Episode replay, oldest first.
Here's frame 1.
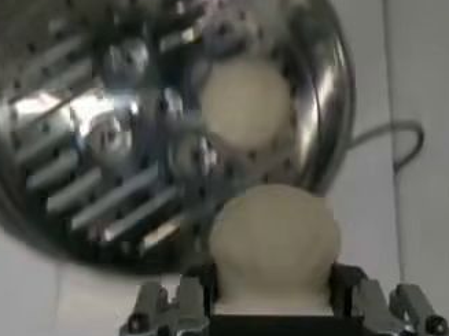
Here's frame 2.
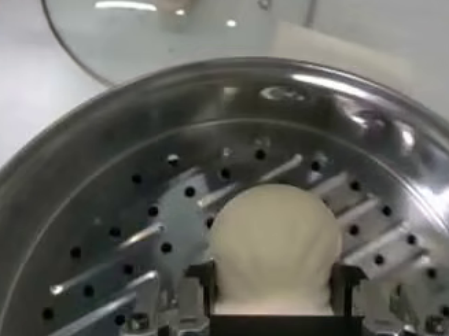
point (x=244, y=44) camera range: 43.3 centimeters.
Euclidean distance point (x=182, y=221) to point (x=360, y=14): 30.3 centimeters.
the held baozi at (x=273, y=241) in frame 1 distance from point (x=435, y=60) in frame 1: 49.9 centimeters.
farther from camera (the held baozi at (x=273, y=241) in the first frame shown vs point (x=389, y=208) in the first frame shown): Point (x=389, y=208) in the first frame shown.
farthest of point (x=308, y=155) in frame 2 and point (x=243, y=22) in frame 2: Point (x=243, y=22) in frame 2.
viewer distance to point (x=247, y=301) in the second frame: 21.3 centimeters.
